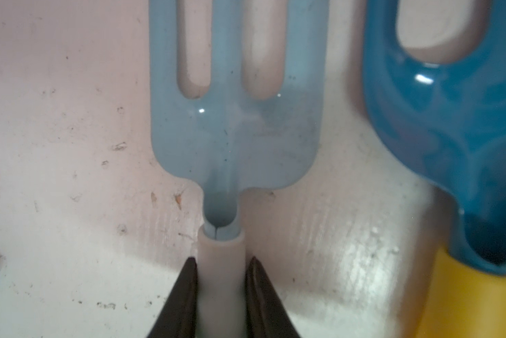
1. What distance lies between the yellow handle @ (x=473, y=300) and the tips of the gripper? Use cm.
roughly 7.9 cm
